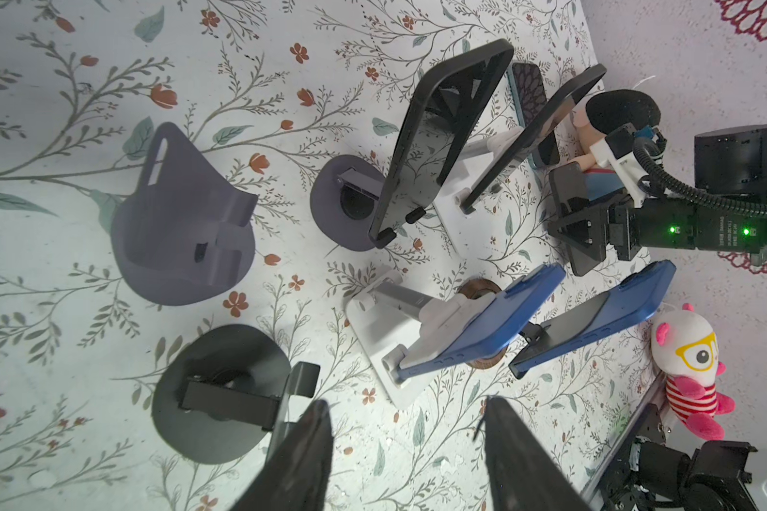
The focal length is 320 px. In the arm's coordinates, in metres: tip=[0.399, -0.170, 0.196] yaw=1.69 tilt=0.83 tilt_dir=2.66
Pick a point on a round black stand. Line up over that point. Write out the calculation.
Round black stand: pixel (234, 358)
Where the gripper would land: (279, 343)
Error right in the image ≈ -0.030 m
Error up in the image ≈ -0.007 m
Image right, in the arm's axes = (cos(yaw), sin(yaw)) = (cos(1.69), sin(1.69)) = (-0.119, 0.993)
Image up, in the arm's axes = (-sin(yaw), cos(yaw)) = (-0.993, -0.119)
Move = error right × image right + error up × image up = -0.030 × (-0.119, 0.993) + (-0.007) × (-0.993, -0.119) = (0.011, -0.029) m
Target = tip + move = (0.399, -0.170) + (0.011, -0.029) = (0.410, -0.199) m
Distance to move = √(0.011² + (-0.029)²) = 0.031 m
Lined up to begin with (within 0.02 m)? 0.031 ≥ 0.02, so no
